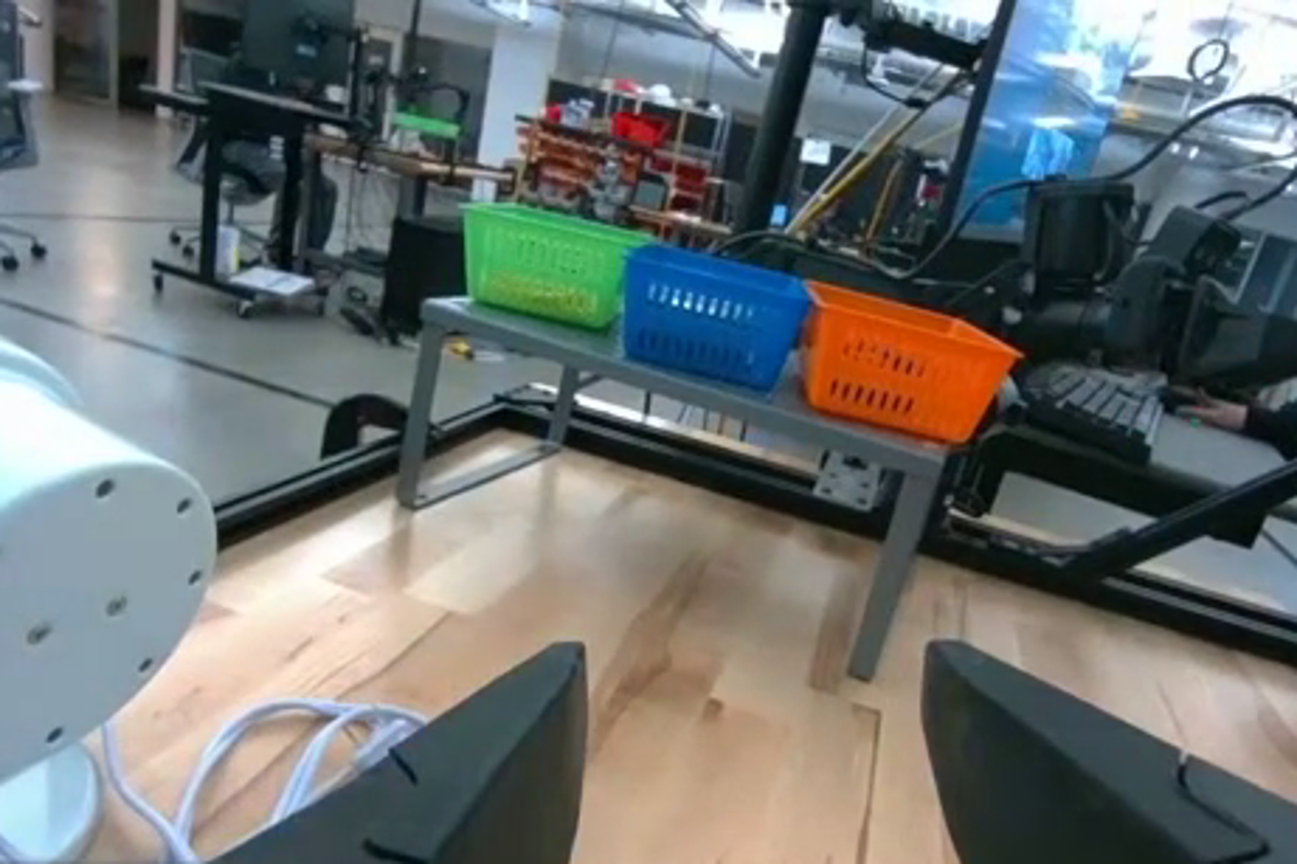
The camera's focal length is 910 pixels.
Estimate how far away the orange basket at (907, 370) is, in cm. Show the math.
True size ~ 10.8 cm
Edge pixels: (805, 343), (997, 391)
Size in the image = sqrt((997 - 805)**2 + (391 - 343)**2) = 198 px
Distance from the camera = focal length * true size / size in the image = 910 * 10.8 / 198 = 49.6 cm
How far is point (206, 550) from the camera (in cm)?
26.5
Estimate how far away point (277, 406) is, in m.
3.369
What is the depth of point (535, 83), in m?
4.238
